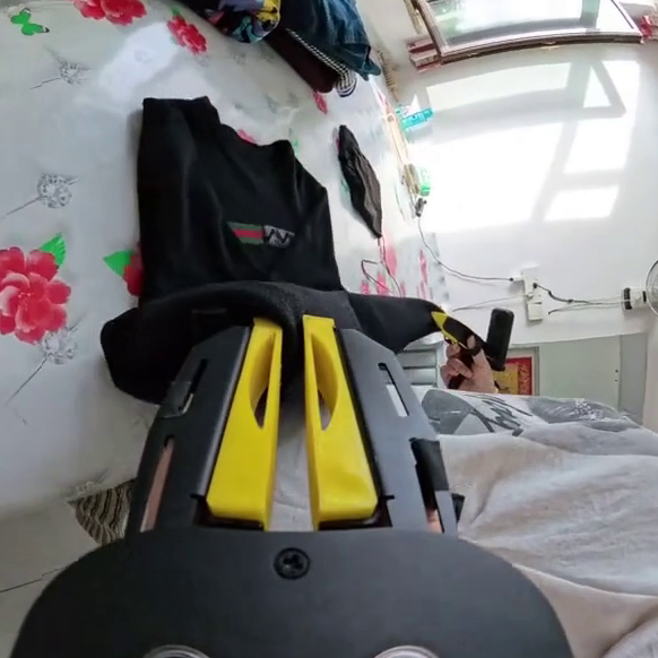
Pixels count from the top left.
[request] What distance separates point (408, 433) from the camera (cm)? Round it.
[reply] I'd say 8 cm.
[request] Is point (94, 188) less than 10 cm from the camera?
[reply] No.
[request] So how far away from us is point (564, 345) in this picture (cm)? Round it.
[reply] Close to 174 cm.
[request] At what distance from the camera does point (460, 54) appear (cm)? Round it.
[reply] 144 cm.
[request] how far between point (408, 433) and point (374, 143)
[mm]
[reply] About 1431 mm, straight-line.
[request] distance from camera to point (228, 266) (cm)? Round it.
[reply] Approximately 37 cm.
